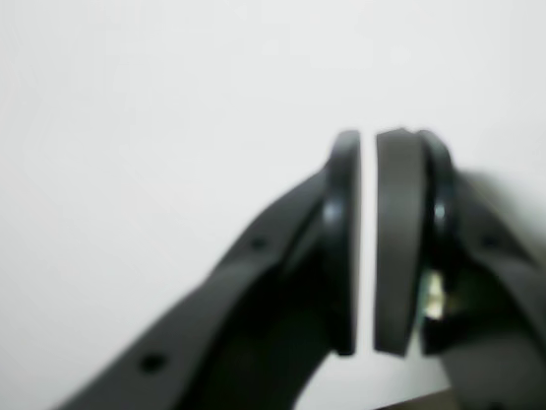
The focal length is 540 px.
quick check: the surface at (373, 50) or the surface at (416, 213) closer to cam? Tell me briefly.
Closer: the surface at (416, 213)
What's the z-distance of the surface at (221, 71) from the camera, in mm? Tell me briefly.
Approximately 166mm.
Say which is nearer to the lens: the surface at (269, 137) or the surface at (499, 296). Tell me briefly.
The surface at (499, 296) sits closer.
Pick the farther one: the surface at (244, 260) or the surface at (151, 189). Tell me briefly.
Farther: the surface at (151, 189)
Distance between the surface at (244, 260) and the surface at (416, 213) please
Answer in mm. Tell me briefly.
It's about 31mm.
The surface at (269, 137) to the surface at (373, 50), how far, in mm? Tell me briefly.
~44mm
